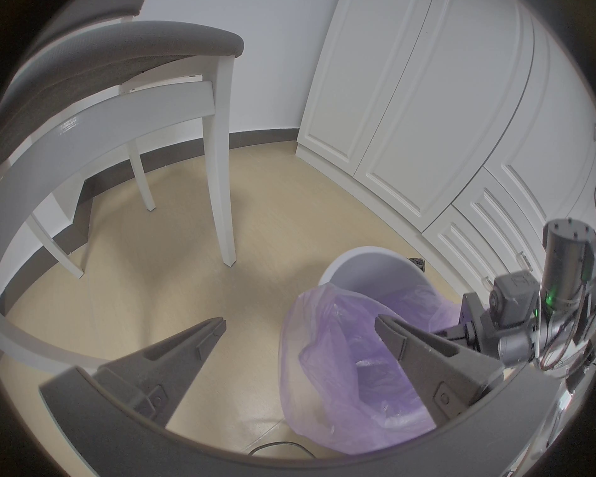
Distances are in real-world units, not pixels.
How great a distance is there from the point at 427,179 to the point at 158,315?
922mm

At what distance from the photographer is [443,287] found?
0.555 meters

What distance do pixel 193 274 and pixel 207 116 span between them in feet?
1.183

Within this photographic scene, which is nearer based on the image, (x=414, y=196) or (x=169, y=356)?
(x=169, y=356)

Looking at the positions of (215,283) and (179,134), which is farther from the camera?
(179,134)

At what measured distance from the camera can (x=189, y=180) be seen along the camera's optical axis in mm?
574

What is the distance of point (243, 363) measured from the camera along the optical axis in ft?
0.908

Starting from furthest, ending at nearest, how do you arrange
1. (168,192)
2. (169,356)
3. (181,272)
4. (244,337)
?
1. (168,192)
2. (181,272)
3. (244,337)
4. (169,356)

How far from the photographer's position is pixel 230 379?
24.8cm

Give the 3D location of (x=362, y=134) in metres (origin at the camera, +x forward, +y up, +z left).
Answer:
(0.594, 0.442, -0.273)

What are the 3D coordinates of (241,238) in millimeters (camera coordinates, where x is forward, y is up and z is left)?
(470, -1, 167)

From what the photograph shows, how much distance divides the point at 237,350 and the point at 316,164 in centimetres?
88.8

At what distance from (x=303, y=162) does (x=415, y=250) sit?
74.7 cm

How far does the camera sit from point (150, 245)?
370 millimetres

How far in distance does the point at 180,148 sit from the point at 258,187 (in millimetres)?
442

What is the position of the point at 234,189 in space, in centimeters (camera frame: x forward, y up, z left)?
(60.0, 19.1, 24.8)

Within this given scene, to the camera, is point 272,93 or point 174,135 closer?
point 174,135

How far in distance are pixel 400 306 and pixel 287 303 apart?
10.00 inches

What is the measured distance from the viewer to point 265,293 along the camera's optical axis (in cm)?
38.9

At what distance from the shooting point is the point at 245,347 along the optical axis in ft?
0.979

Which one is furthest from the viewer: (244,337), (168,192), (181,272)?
(168,192)

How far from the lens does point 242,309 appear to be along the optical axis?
35.0 centimetres

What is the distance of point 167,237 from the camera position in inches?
15.82
